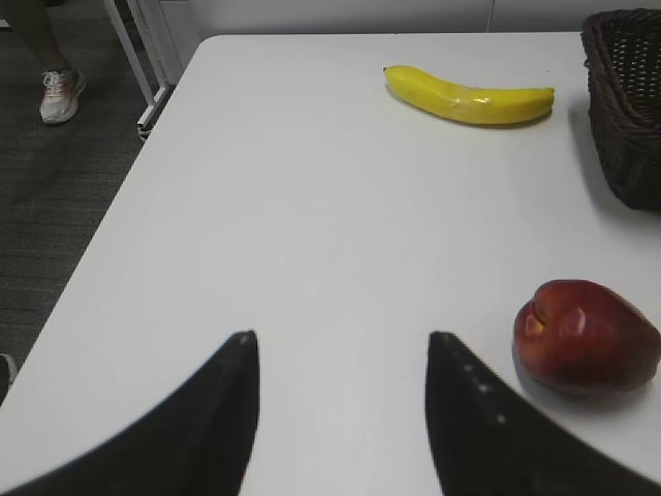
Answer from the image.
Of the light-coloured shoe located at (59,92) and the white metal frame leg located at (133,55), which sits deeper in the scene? the light-coloured shoe
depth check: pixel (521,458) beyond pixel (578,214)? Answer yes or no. no
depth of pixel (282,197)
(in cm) around 46.2 centimetres
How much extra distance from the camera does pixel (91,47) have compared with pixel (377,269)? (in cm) around 160.8 centimetres
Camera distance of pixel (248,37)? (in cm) around 65.0 centimetres
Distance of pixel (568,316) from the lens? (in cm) around 29.2 centimetres
